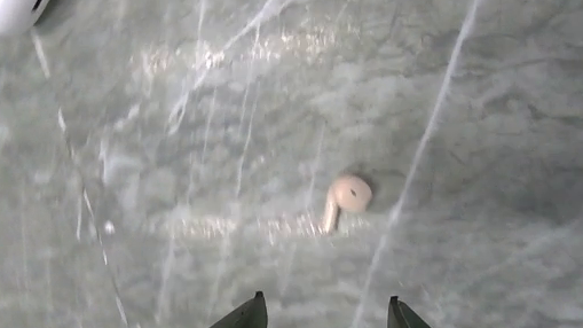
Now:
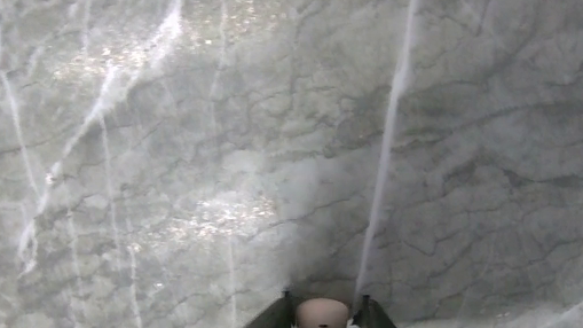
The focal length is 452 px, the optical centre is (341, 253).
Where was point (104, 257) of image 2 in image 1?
[229, 130]
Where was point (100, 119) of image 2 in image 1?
[257, 26]
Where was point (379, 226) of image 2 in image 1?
[432, 135]
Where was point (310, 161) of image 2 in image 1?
[393, 78]
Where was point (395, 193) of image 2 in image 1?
[448, 111]
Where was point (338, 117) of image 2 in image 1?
[419, 48]
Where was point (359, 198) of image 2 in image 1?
[421, 111]
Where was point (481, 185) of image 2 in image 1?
[510, 114]
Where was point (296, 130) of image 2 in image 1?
[388, 53]
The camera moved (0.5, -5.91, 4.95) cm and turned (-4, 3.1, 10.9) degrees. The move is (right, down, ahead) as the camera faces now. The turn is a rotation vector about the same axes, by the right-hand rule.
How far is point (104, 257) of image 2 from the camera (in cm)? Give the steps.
In image 1: (229, 130)
Lens distortion: small
Without the rotation = (229, 130) rotated by (4, -3.1, -10.9) degrees = (175, 120)
Disparity in y = 120 - 257 = -137 px
Pixels from centre = 120 - 253 = -133 px
Depth = (focal length · move down - pixels from centre · move ahead) / disparity = (452 · (-5.91) - (-133) · 4.95) / (-137) = (-2671.32 - (-658.35)) / (-137) = -2012.97 / (-137) = 14.7 cm
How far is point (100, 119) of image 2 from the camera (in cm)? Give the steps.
In image 1: (257, 26)
Lens distortion: small
Without the rotation = (257, 26) rotated by (4, -3.1, -10.9) degrees = (181, 5)
Disparity in y = 5 - 119 = -114 px
Pixels from centre = 5 - 253 = -248 px
Depth = (focal length · move down - pixels from centre · move ahead) / disparity = (452 · (-5.91) - (-248) · 4.95) / (-114) = (-2671.32 - (-1227.6)) / (-114) = -1443.72 / (-114) = 12.7 cm
